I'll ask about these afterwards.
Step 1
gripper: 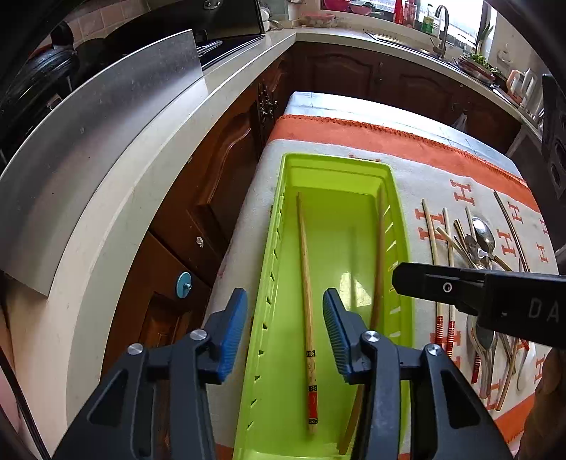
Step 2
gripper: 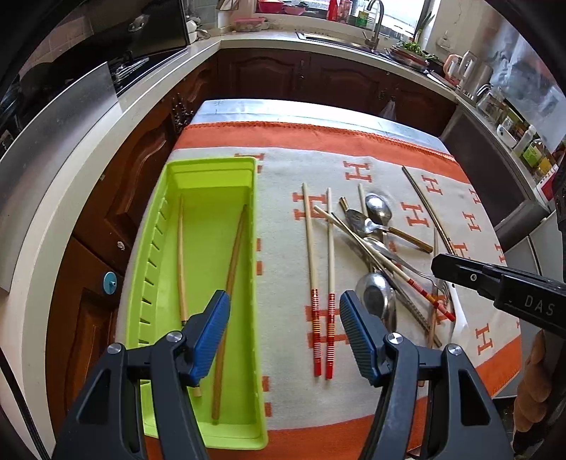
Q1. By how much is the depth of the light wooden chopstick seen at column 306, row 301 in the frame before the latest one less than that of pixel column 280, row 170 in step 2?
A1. 12.4 centimeters

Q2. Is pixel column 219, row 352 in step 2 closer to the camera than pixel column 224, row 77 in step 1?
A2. Yes

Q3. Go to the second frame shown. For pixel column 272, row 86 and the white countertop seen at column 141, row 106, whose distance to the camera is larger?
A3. Pixel column 272, row 86

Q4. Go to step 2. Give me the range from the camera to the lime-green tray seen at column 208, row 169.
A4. Around 25.5 centimeters

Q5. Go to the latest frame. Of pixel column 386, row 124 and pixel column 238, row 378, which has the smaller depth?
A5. Pixel column 238, row 378

